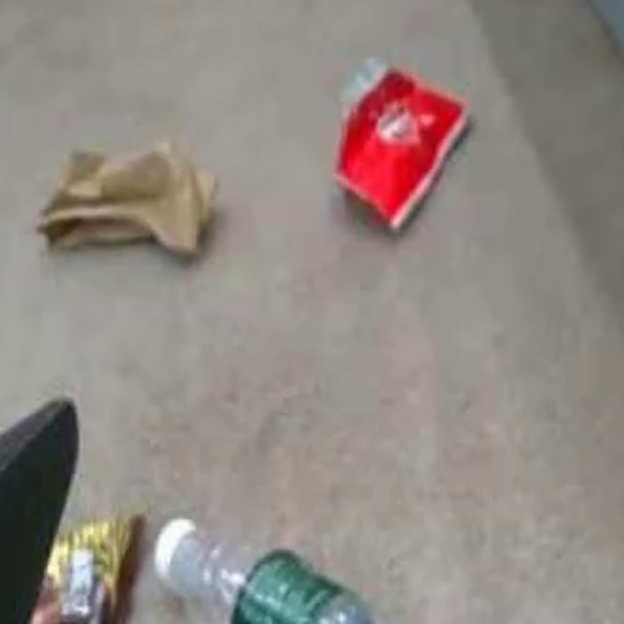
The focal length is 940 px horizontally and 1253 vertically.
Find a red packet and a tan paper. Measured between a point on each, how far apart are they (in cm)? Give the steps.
Red packet: at (400, 132), depth ≈ 86.3 cm
Tan paper: at (115, 198), depth ≈ 88.1 cm
Difference in the image plane ≈ 27.1 cm
Depth difference = 88.1 - 86.3 = 1.8 cm
Distance = √(difference in the image plane² + depth difference²) = √(27.1² + 1.8²) = 27.2 cm
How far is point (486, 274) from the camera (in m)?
0.760
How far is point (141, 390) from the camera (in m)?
0.748
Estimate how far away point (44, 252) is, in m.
0.931
